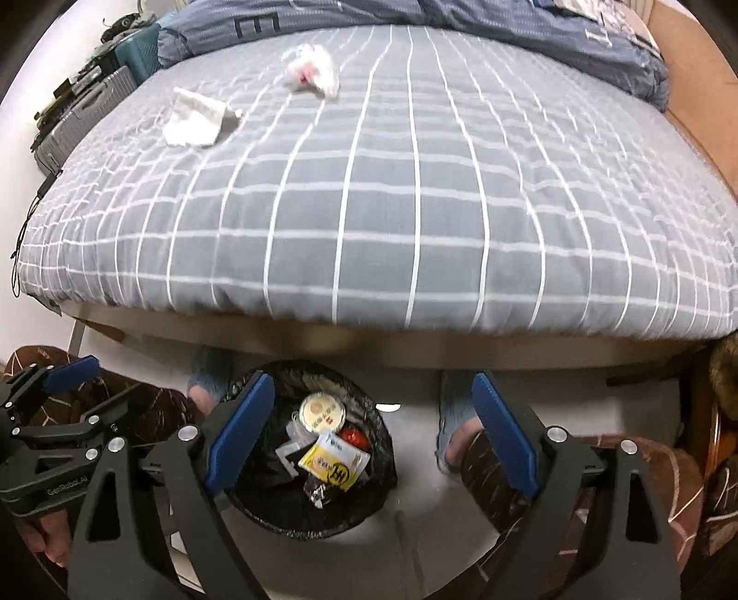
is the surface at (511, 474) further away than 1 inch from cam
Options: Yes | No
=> Yes
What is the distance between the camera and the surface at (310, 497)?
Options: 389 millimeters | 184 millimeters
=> 389 millimeters
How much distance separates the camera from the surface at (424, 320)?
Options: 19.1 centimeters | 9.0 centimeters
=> 19.1 centimeters
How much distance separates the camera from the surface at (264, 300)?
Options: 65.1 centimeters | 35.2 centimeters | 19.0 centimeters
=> 19.0 centimeters
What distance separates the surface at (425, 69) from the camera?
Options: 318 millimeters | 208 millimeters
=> 318 millimeters
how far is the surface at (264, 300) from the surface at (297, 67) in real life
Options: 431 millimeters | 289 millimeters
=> 289 millimeters
